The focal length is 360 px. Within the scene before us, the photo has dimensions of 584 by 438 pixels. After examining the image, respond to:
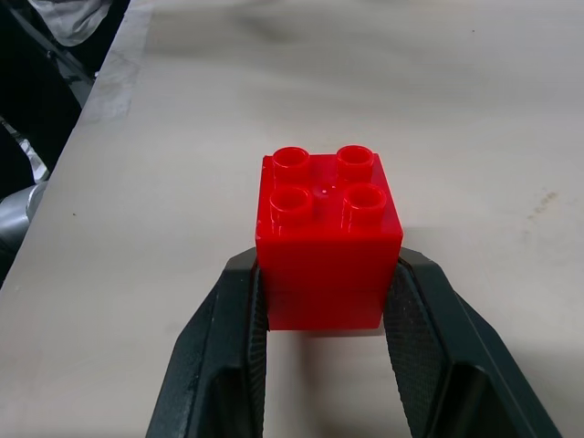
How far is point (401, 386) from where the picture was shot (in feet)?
0.250

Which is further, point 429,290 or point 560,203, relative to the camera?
point 560,203

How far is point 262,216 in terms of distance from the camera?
0.265 feet

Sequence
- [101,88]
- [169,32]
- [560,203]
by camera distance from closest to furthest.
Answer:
[560,203] < [101,88] < [169,32]

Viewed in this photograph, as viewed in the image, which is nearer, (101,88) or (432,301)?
(432,301)

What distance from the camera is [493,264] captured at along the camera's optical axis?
4.46 inches

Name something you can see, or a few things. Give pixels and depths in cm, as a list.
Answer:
- cube [327, 228]: 7.6 cm

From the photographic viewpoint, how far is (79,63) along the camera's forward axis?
40.58 inches

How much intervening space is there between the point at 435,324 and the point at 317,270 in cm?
2.7

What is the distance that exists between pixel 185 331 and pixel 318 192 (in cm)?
4.2

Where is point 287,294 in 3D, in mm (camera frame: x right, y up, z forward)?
(0, -18, 86)

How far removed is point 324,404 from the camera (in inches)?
3.61

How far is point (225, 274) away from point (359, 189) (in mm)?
34

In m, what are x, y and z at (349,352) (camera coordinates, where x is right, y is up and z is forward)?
(0.017, -0.037, 0.098)

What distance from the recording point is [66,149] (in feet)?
0.621

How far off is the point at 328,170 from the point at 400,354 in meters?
0.046

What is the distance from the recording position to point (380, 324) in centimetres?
10.2

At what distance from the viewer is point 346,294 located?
0.282ft
